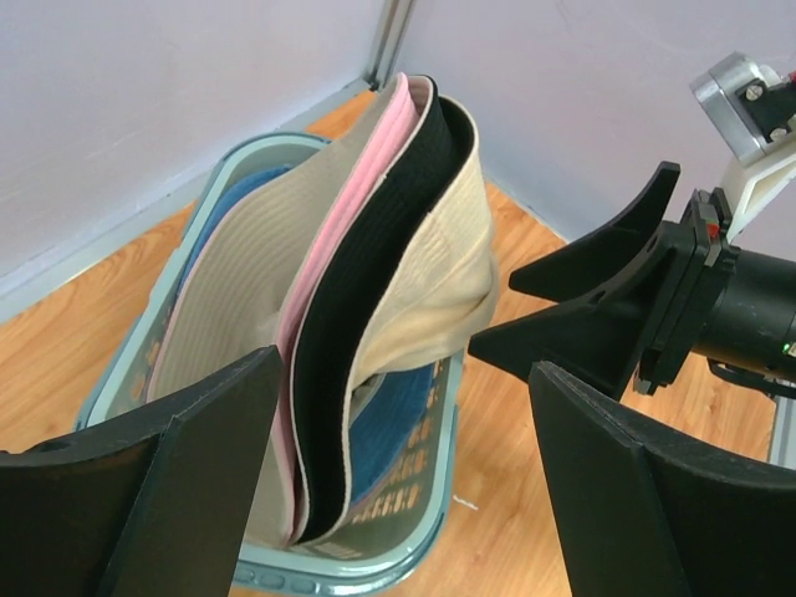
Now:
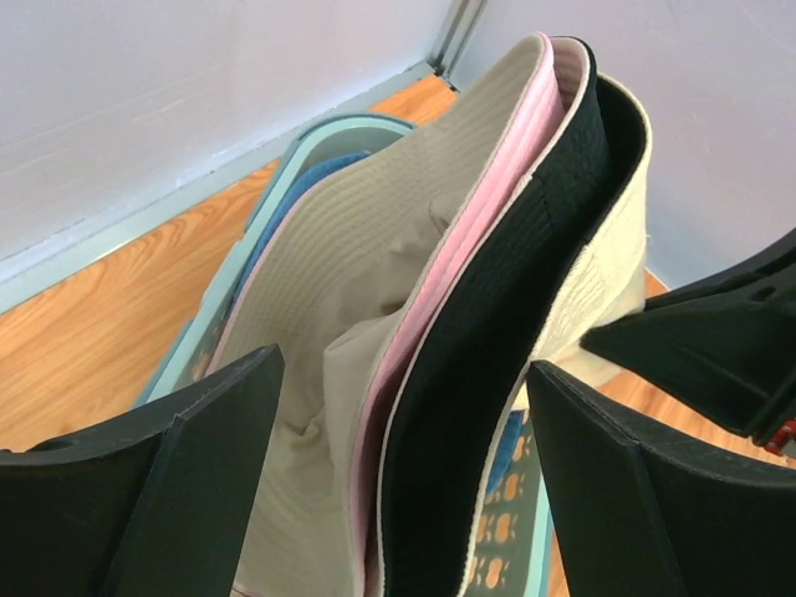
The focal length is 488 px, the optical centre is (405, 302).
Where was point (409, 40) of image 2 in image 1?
[341, 61]
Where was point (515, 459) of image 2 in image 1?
[428, 406]
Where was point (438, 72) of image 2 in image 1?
[373, 87]
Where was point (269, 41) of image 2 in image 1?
[205, 76]
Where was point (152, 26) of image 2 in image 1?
[97, 74]
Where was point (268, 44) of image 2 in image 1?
[204, 78]
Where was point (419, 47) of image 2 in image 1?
[354, 67]
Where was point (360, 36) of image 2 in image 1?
[292, 63]
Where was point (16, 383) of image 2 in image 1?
[4, 392]
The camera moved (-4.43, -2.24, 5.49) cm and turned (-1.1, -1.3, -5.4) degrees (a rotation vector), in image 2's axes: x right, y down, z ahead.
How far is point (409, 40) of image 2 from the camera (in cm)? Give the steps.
In image 1: (341, 61)
Lens distortion: small
With the camera's turn undone = (341, 61) rotated by (1.1, 1.3, 5.4) degrees = (375, 45)
Parallax in x = 375 - 409 = -34 px
Pixels from centre = 375 - 405 = -30 px
Depth = (focal length * move right - pixels from centre * move ahead) / parallax = (488 * (-4.43) - (-30) * 5.49) / (-34) = (-2161.84 - (-164.7)) / (-34) = -1997.14 / (-34) = 58.7 cm
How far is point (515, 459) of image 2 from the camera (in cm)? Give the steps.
In image 1: (428, 406)
Lens distortion: small
With the camera's turn undone = (428, 406) rotated by (1.1, 1.3, 5.4) degrees = (430, 399)
Parallax in x = 430 - 515 = -85 px
Pixels from centre = 430 - 405 = 25 px
Depth = (focal length * move right - pixels from centre * move ahead) / parallax = (488 * (-4.43) - 25 * 5.49) / (-85) = (-2161.84 - 137.25) / (-85) = -2299.09 / (-85) = 27.0 cm
